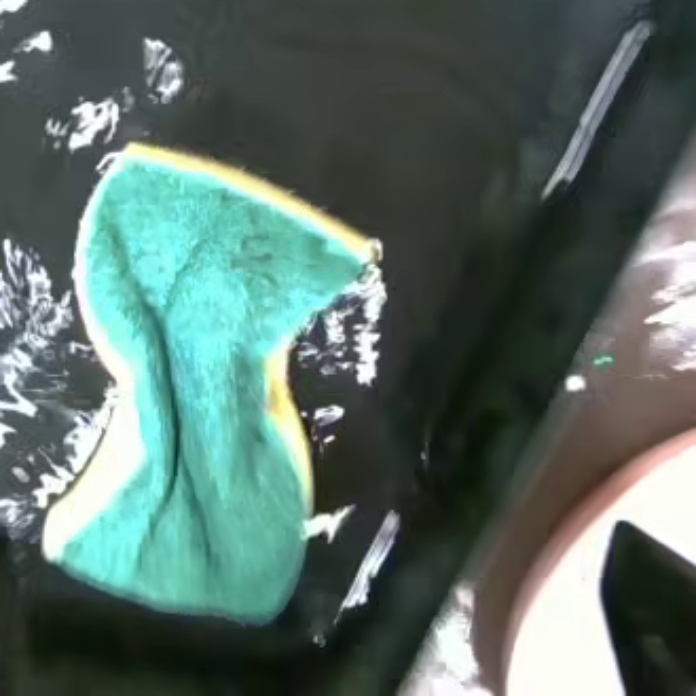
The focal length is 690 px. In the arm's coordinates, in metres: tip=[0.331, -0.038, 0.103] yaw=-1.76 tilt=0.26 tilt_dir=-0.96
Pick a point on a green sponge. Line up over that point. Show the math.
Green sponge: pixel (214, 261)
Where the gripper would land: (249, 359)
Gap right in the image ≈ -0.008 m
Gap up in the image ≈ 0.026 m
Image right, in the arm's axes = (cos(yaw), sin(yaw)) = (cos(-1.76), sin(-1.76)) = (-0.188, -0.982)
Image up, in the arm's axes = (-sin(yaw), cos(yaw)) = (0.982, -0.188)
Move = gap right × image right + gap up × image up = -0.008 × (-0.188, -0.982) + 0.026 × (0.982, -0.188) = (0.027, 0.003) m
Goal = tip + move = (0.331, -0.038) + (0.027, 0.003) = (0.358, -0.035) m
Distance to move = √(0.027² + 0.003²) = 0.027 m
Lined up already (within 0.02 m)? 0.027 ≥ 0.02, so no
